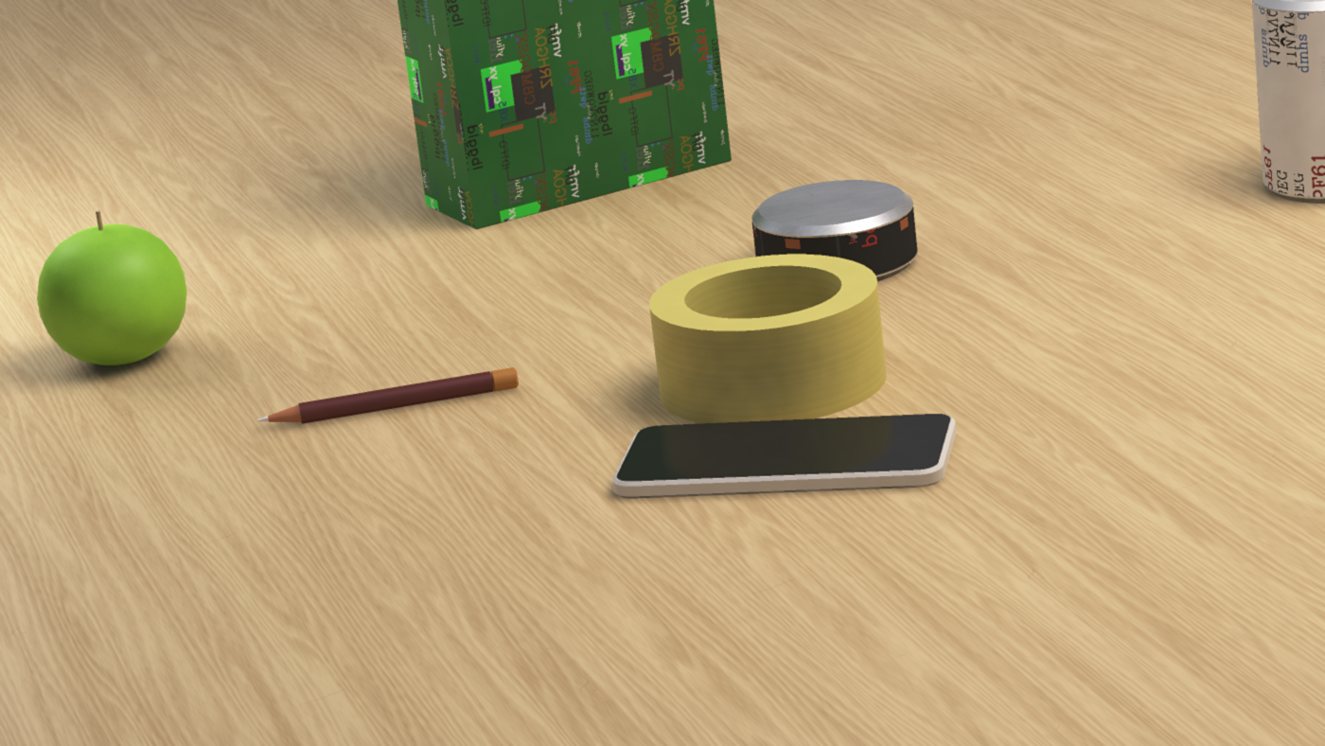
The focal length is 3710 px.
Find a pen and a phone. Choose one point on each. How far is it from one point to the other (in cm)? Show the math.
Pen: at (397, 397), depth ~ 181.8 cm
Phone: at (786, 456), depth ~ 167.8 cm
Gap across the image ~ 18.8 cm
Depth gap = 181.8 - 167.8 = 14.0 cm
Total distance = sqrt(gap across the image**2 + depth gap**2) = sqrt(18.8**2 + 14.0**2) = 23.4 cm
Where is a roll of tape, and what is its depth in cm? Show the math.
Pixel: (768, 339)
Edges: (655, 350), (881, 328)
Size in pixels = sqrt((881 - 655)**2 + (350 - 328)**2) = 227 px
Physical size ~ 10.8 cm
Distance from the camera = focal length * physical size / size in pixels = 3710 * 10.8 / 227 = 176.5 cm
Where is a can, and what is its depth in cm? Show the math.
Pixel: (840, 224)
Edges: (758, 207), (915, 238)
Size in pixels = sqrt((915 - 758)**2 + (238 - 207)**2) = 160 px
Physical size ~ 8.5 cm
Distance from the camera = focal length * physical size / size in pixels = 3710 * 8.5 / 160 = 197.1 cm
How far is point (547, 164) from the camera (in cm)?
209.8
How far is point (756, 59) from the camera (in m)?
2.365
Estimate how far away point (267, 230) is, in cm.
213.2
